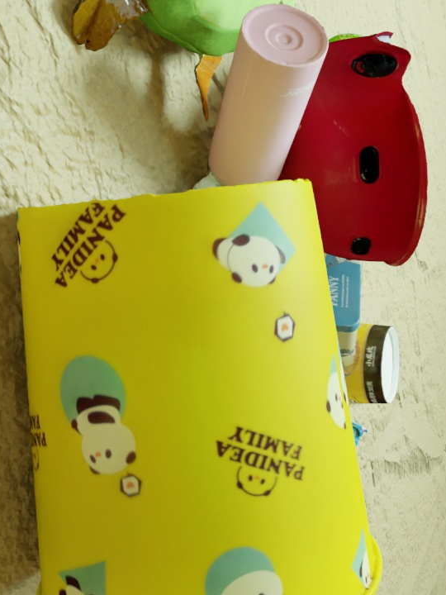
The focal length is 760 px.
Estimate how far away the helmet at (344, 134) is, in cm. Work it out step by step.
Edges: (353, 37), (353, 259)
Physical span: about 21.2 cm
Span in the image = 259 - 37 = 222 px
Depth = focal length * physical span / span in the image = 760 * 21.2 / 222 = 72.6 cm
